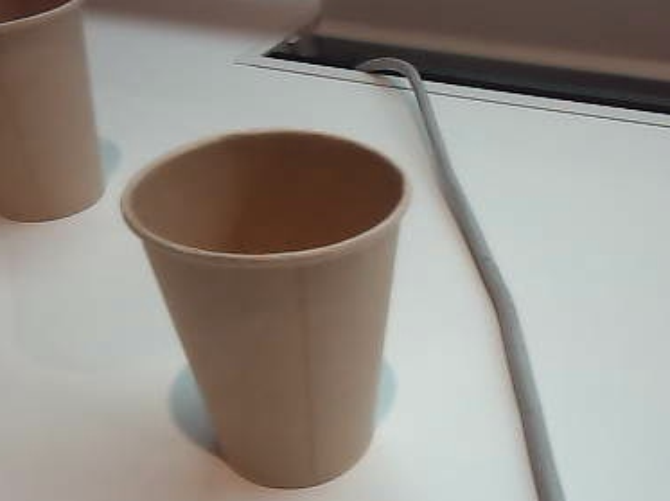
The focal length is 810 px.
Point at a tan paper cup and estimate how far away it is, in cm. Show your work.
Pixel: (268, 228)
Endpoints: (238, 133), (366, 445)
Size in the image = sqrt((366 - 238)^2 + (445 - 133)^2) = 337 px
Actual size: about 10.5 cm
Depth = focal length * actual size / size in the image = 810 * 10.5 / 337 = 25.2 cm
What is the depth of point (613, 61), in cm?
55.8
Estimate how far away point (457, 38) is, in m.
0.591
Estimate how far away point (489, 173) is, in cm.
43.1
